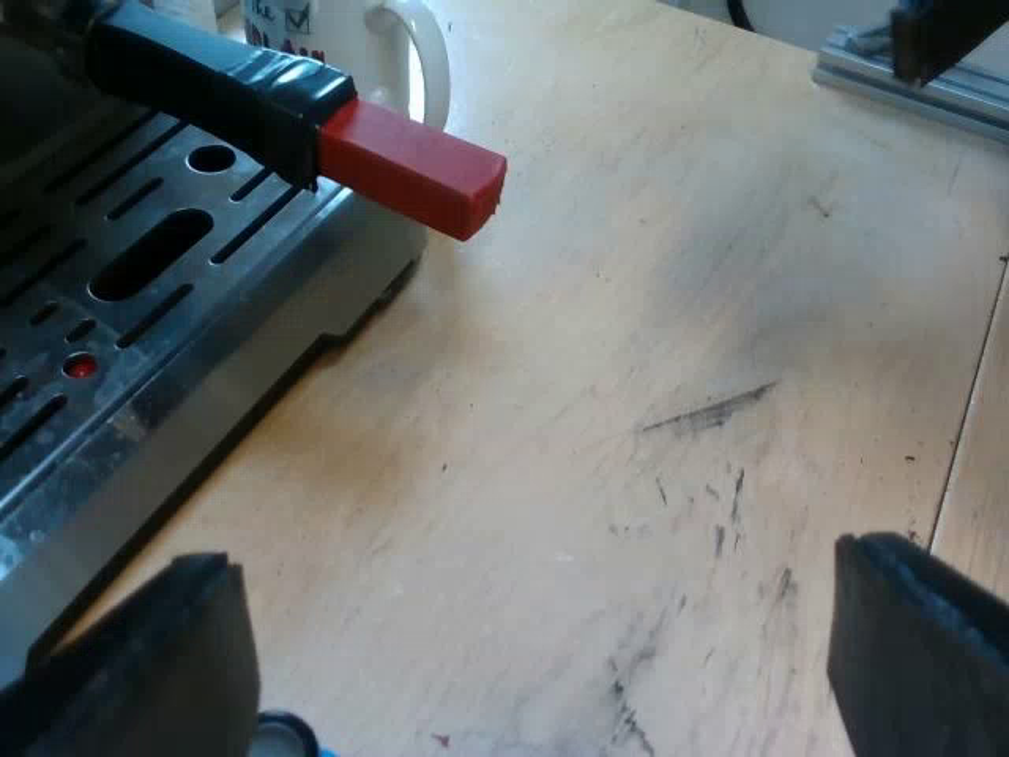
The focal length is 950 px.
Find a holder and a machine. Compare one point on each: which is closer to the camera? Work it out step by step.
Holder: pixel (409, 164), depth ≈ 24.2 cm
Machine: pixel (142, 331), depth ≈ 32.6 cm
Depths: 24.2 < 32.6
Answer: holder
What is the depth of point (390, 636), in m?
0.321
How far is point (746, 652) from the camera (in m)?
0.328
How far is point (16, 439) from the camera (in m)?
0.293
